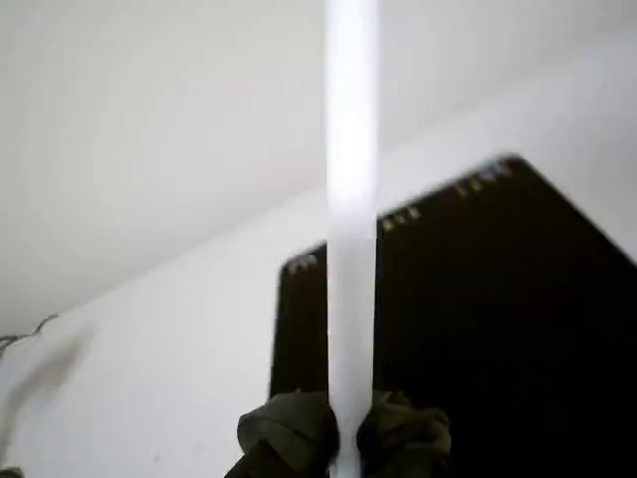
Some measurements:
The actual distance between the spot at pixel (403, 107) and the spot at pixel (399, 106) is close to 4 mm.
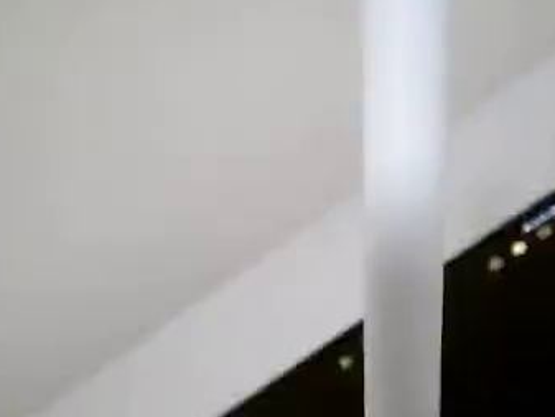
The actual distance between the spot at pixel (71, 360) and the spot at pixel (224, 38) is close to 240 mm.
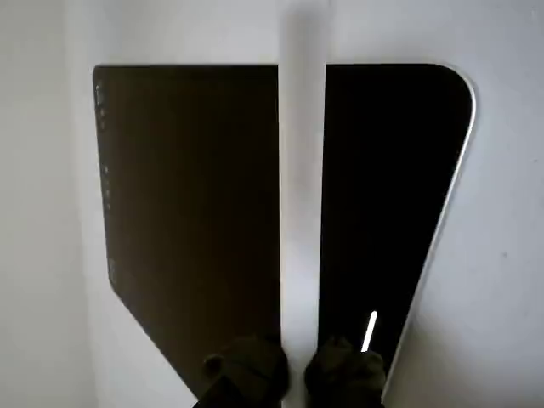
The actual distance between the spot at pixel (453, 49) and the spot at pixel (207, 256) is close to 146 mm.
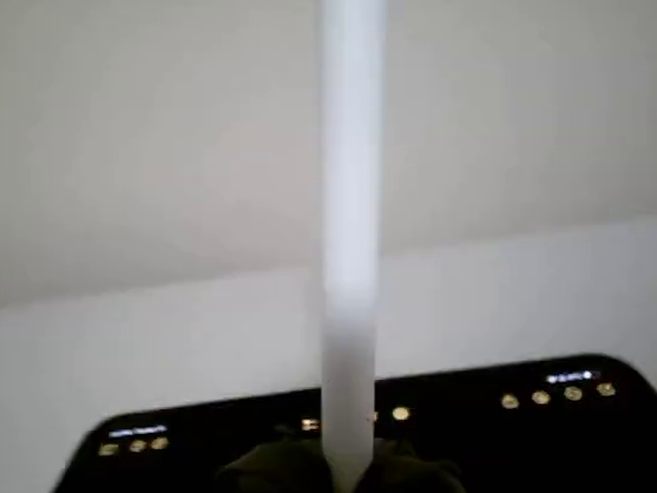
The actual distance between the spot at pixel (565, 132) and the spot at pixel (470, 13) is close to 89 mm.
